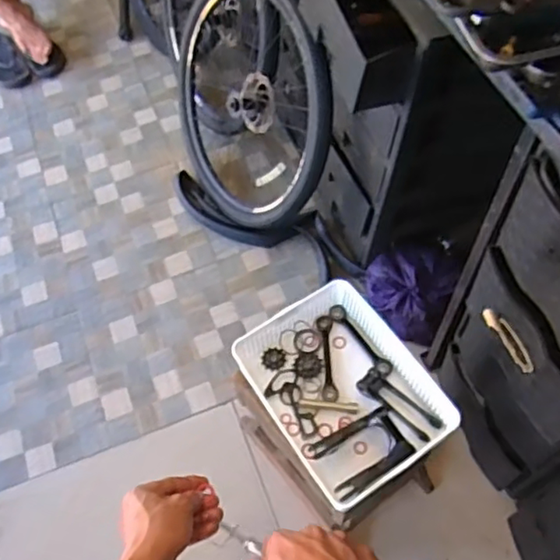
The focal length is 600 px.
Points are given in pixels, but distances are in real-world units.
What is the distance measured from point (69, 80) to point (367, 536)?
70.04 inches

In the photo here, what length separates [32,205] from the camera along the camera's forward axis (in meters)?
1.844

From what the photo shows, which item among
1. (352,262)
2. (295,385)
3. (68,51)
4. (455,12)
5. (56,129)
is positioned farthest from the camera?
(68,51)

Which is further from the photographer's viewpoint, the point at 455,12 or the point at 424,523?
the point at 424,523

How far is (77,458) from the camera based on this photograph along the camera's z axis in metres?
1.430

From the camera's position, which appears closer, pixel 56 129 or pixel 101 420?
pixel 101 420

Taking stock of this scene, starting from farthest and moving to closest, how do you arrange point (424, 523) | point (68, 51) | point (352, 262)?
point (68, 51) > point (352, 262) > point (424, 523)

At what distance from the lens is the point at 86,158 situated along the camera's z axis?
1935 mm

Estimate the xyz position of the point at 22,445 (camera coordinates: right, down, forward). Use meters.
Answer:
(-0.628, 0.404, 1.474)

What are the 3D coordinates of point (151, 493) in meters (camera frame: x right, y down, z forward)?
(-0.128, 0.212, 0.600)

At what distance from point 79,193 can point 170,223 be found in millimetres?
321

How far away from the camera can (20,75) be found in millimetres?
2146

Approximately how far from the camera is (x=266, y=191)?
1741mm

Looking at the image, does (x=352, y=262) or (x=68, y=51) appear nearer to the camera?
(x=352, y=262)

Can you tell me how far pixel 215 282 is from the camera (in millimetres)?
1675

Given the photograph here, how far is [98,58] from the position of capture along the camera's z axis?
7.166 ft

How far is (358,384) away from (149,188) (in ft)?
3.522

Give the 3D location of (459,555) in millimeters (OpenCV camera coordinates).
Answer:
(390, 597, 1305)

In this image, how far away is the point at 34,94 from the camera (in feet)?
6.874

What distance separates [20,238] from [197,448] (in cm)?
84.8

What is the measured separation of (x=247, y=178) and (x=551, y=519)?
116.7cm

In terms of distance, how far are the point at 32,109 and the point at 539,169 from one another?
5.867 feet

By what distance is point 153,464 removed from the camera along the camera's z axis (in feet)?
4.743
